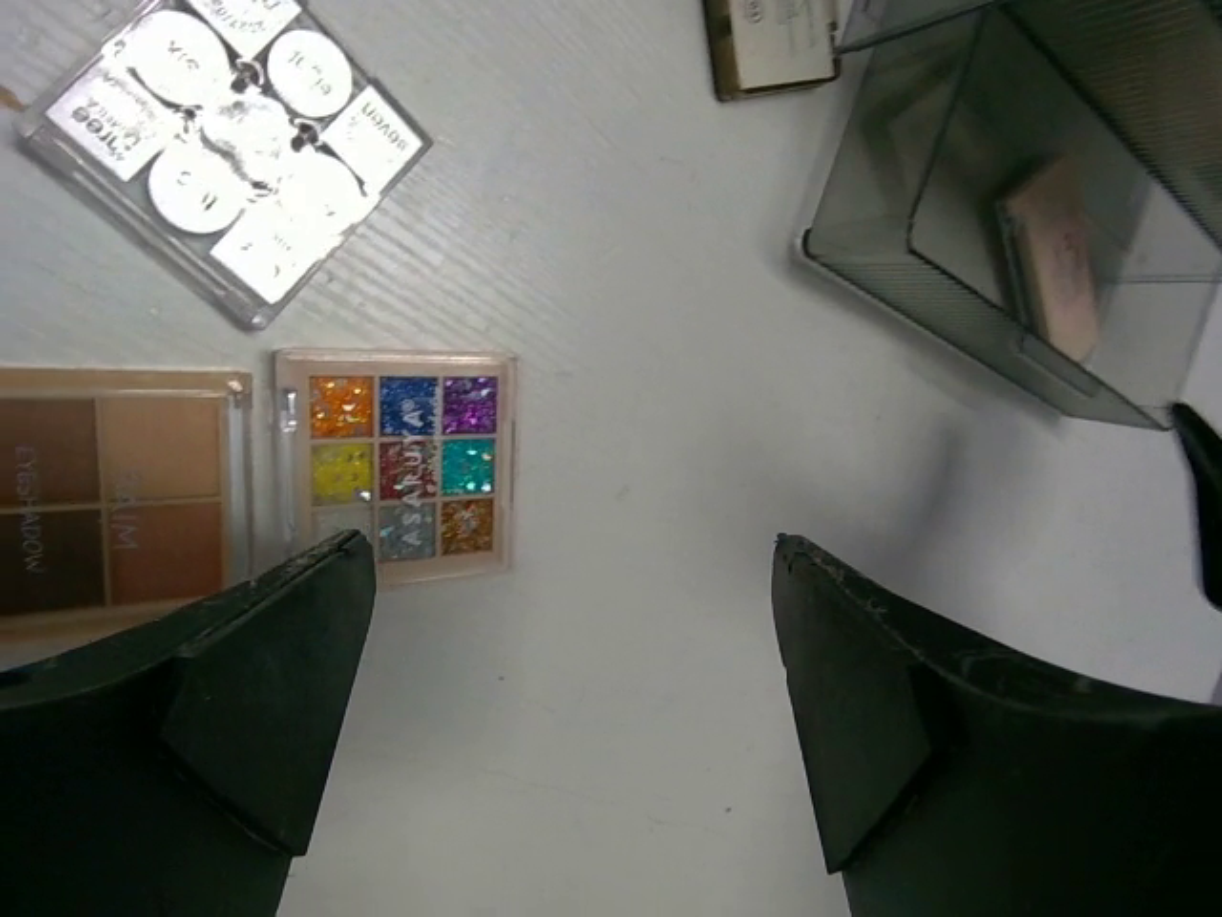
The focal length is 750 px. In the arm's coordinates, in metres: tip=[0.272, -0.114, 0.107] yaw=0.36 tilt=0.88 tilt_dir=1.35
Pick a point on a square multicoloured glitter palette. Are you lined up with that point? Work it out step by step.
Square multicoloured glitter palette: pixel (394, 463)
Spot straight below the gripper: (410, 474)
Gap right in the image: about -0.005 m
Gap up in the image: about 0.004 m
Image right, in the arm's axes = (cos(yaw), sin(yaw)) = (cos(0.36), sin(0.36)) = (0.936, 0.352)
Image up, in the arm's axes = (-sin(yaw), cos(yaw)) = (-0.352, 0.936)
Move = gap right * image right + gap up * image up = -0.005 * (0.936, 0.352) + 0.004 * (-0.352, 0.936) = (-0.006, 0.002) m
New position = tip + move = (0.272, -0.114) + (-0.006, 0.002) = (0.266, -0.112) m
Distance to move = sqrt((-0.006)^2 + 0.002^2) = 0.006 m
Lined up (within 0.02 m)? 0.006 < 0.02, so yes
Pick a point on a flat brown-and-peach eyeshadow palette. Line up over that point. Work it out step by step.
Flat brown-and-peach eyeshadow palette: pixel (115, 493)
Spot straight below the gripper: (410, 474)
Gap right in the image: about -0.076 m
Gap up in the image: about 0.003 m
Image right, in the arm's axes = (cos(yaw), sin(yaw)) = (cos(0.36), sin(0.36)) = (0.936, 0.352)
Image up, in the arm's axes = (-sin(yaw), cos(yaw)) = (-0.352, 0.936)
Move = gap right * image right + gap up * image up = -0.076 * (0.936, 0.352) + 0.003 * (-0.352, 0.936) = (-0.072, -0.024) m
New position = tip + move = (0.272, -0.114) + (-0.072, -0.024) = (0.200, -0.138) m
Distance to move = sqrt((-0.072)^2 + (-0.024)^2) = 0.076 m
Lined up already (within 0.02 m)? 0.076 >= 0.02, so no
